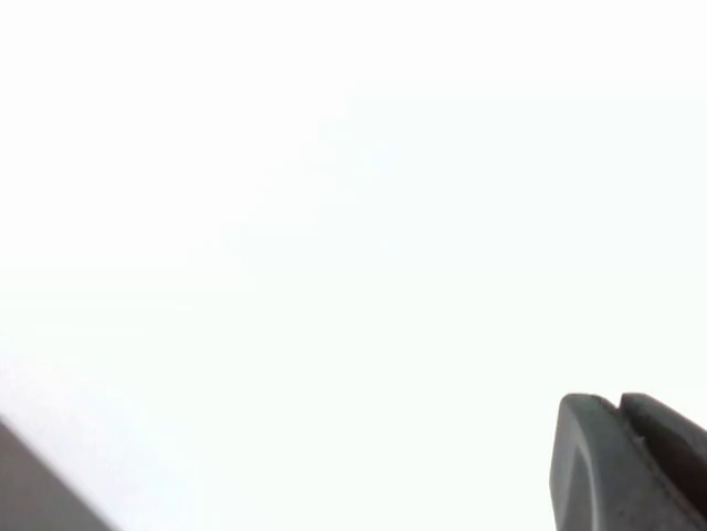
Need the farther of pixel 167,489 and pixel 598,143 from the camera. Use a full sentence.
Of pixel 167,489 and pixel 598,143, the one farther from the camera is pixel 167,489.

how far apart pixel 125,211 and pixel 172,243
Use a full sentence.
The segment joining pixel 125,211 and pixel 172,243 has a length of 46 millimetres.

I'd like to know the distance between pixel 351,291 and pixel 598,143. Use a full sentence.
The distance from pixel 351,291 to pixel 598,143 is 216 millimetres.

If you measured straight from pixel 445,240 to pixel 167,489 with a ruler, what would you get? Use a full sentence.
The distance separating pixel 445,240 and pixel 167,489 is roughly 324 millimetres.

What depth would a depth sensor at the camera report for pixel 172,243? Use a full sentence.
The range from the camera to pixel 172,243 is 551 millimetres.

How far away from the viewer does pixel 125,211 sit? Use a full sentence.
The distance between the camera and pixel 125,211 comes out to 550 millimetres.

